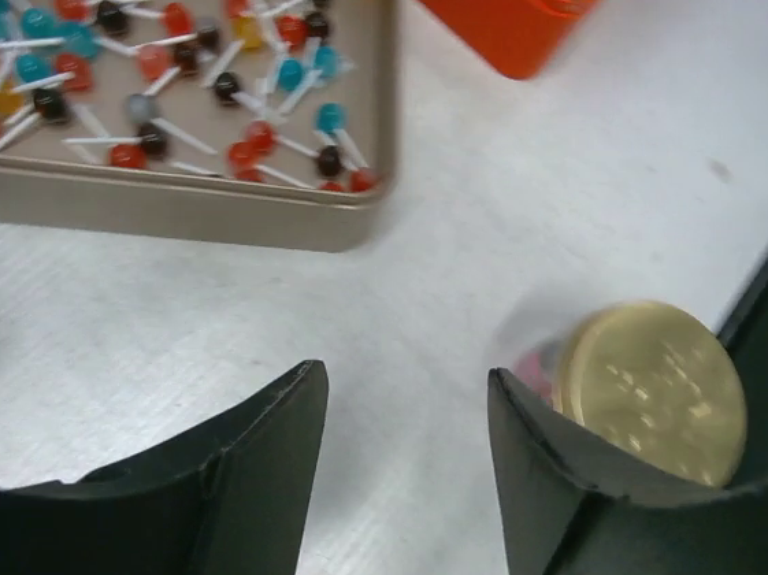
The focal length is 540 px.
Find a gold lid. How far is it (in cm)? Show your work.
Location: (649, 381)
Opposite edges: (571, 339), (744, 426)
Size in the image = sqrt((744 - 571)^2 + (426 - 339)^2) = 194 px
Actual size: about 8.2 cm
Distance = focal length * actual size / size in the image = 540 * 8.2 / 194 = 22.8 cm
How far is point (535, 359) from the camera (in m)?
0.276
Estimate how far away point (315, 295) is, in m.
0.249
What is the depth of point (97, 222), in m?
0.219
